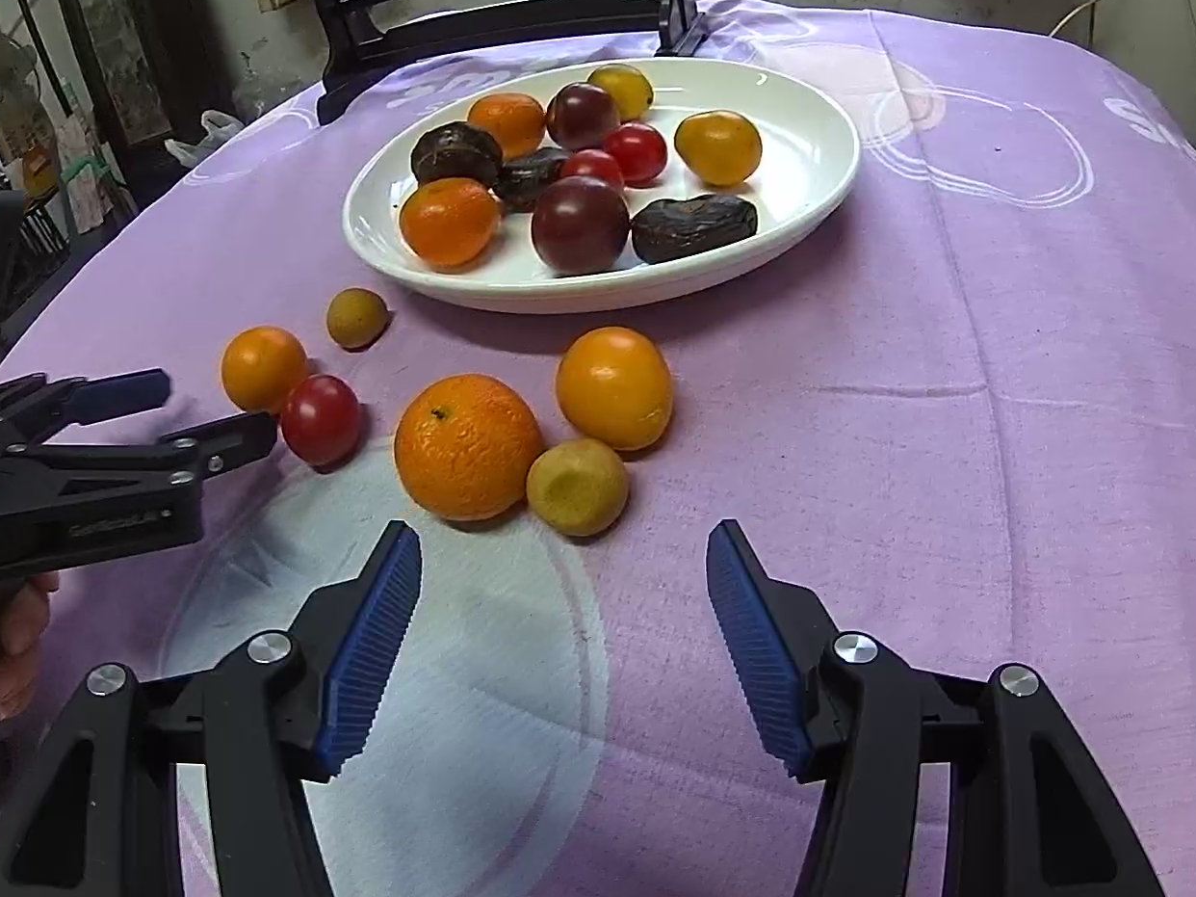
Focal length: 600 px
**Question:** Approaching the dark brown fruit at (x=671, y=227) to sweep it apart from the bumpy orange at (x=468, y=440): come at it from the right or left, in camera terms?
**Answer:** left

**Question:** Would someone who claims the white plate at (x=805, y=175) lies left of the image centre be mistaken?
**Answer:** yes

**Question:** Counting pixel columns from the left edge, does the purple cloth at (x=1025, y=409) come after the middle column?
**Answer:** yes

